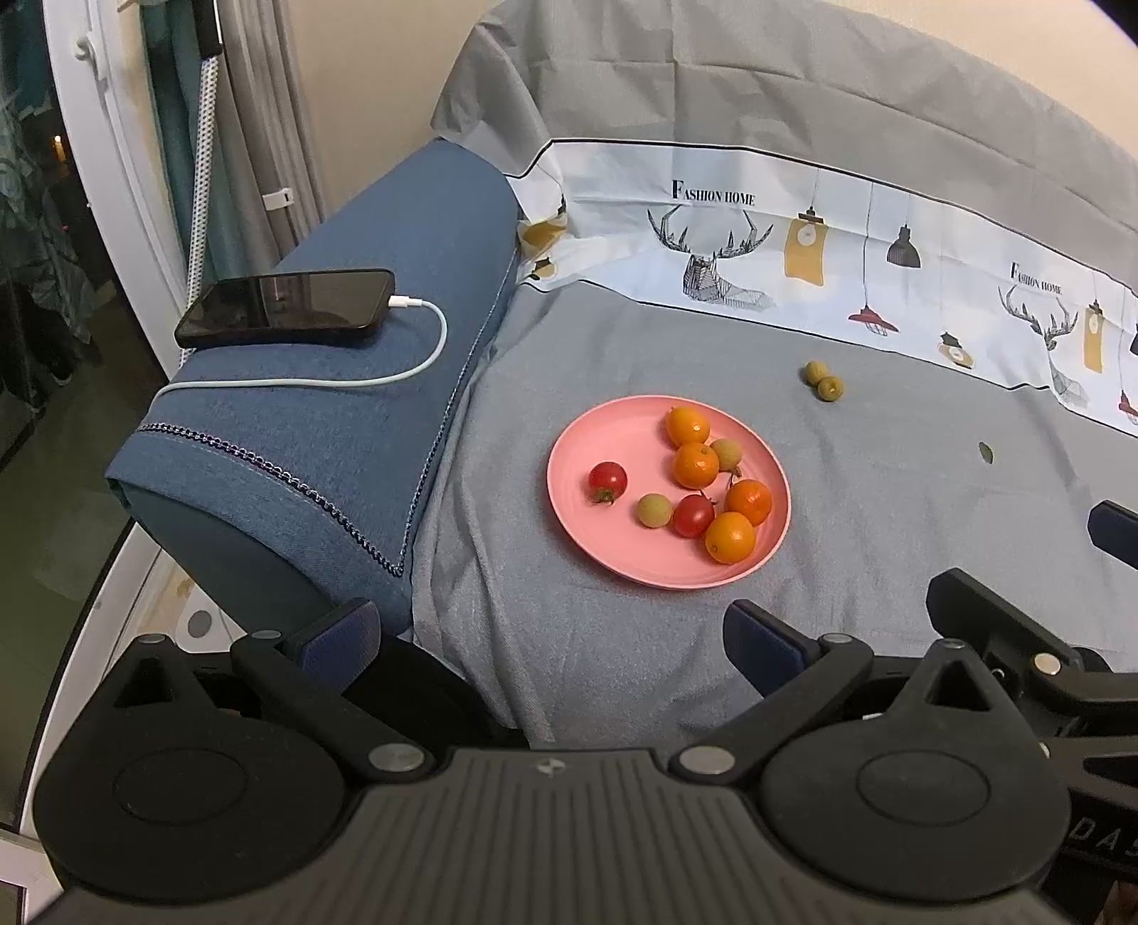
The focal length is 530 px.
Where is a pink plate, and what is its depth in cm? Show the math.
Position in the image: (622, 432)
Opposite edges: (559, 437), (778, 547)
Size in pixels = √((778 − 559)² + (547 − 437)²) = 245 px
Physical size ≈ 19.5 cm
Distance from the camera = focal length × physical size / size in pixels = 530 × 19.5 / 245 = 42.2 cm
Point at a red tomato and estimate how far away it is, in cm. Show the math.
Position in the image: (693, 515)
Opposite edges: (678, 533), (706, 498)
Size in pixels = √((706 − 678)² + (533 − 498)²) = 45 px
Physical size ≈ 3.4 cm
Distance from the camera = focal length × physical size / size in pixels = 530 × 3.4 / 45 = 40.0 cm
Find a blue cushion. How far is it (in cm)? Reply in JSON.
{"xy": [326, 477], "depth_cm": 27.5}
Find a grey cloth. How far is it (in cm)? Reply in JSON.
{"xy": [582, 657], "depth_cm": 33.7}
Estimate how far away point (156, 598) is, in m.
0.82
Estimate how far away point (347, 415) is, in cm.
29.9
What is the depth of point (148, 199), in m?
0.67
